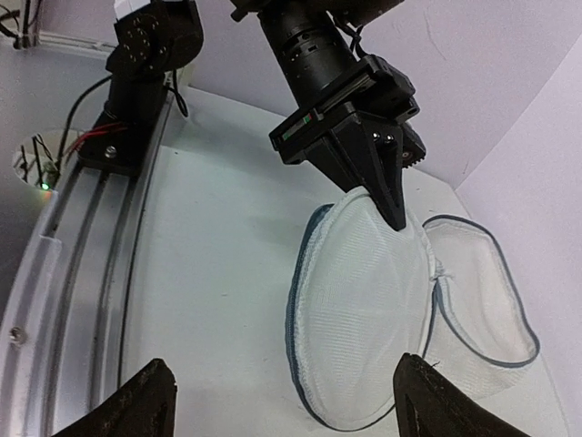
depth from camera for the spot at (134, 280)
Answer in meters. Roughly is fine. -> Roughly 0.23 meters.
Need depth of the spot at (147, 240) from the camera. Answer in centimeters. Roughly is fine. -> Depth: 26 centimeters.
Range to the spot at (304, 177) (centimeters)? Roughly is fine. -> It's 45 centimeters away.
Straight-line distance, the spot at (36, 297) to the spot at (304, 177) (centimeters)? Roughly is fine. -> Roughly 36 centimeters in a straight line.
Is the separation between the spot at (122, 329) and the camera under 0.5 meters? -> Yes.
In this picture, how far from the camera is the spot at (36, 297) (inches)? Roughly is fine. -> It's about 7 inches away.
